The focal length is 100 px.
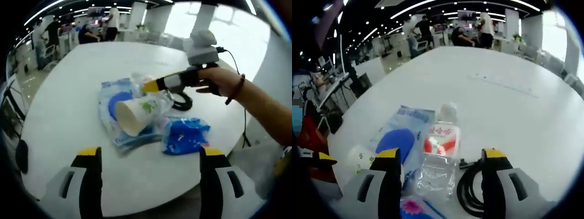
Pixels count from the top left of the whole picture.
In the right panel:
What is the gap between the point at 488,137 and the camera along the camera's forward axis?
166mm

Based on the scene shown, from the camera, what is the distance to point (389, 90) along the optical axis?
13.51 inches

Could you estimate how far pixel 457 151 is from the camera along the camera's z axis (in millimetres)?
118

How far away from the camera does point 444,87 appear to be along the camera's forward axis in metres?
0.30

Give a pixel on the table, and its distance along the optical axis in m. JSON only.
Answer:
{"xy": [511, 90], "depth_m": 0.249}

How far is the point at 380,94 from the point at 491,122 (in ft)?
1.29

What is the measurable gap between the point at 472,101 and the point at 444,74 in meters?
0.18

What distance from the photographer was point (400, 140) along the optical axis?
17.5 cm

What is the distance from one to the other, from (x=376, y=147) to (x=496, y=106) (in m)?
0.30

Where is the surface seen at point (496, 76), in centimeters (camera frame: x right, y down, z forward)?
(21.8, -11.9, 31.5)

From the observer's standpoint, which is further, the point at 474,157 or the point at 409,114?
the point at 409,114

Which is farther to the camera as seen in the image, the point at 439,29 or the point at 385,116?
the point at 439,29

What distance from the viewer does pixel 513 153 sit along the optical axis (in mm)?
128

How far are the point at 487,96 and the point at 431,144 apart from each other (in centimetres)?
20.3

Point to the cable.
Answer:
(470, 194)

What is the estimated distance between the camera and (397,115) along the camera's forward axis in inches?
8.61

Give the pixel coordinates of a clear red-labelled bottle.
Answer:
(440, 146)

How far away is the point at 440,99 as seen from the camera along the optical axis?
0.26m

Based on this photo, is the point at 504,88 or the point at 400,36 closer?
the point at 504,88

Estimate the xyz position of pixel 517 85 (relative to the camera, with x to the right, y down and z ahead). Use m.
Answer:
(0.283, -0.081, 0.266)
